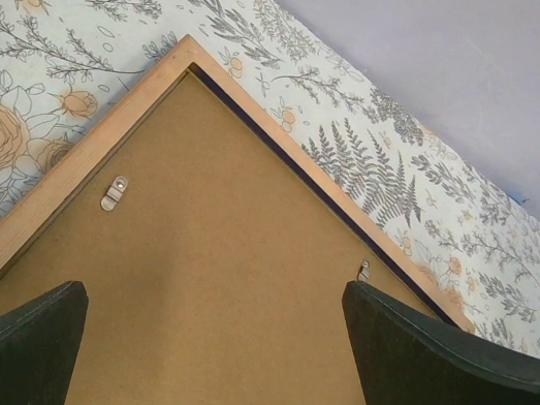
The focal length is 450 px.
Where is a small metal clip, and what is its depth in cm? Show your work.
Location: (109, 199)
Edge pixels: (103, 209), (125, 177)
Apparent size = √((125 − 103)² + (209 − 177)²) = 39 px
Real size ≈ 2.2 cm
Depth = focal length × real size ÷ apparent size = 450 × 2.2 ÷ 39 = 25.4 cm
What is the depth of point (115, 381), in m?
0.22
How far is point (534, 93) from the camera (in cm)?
40.7
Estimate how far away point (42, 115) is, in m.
0.24
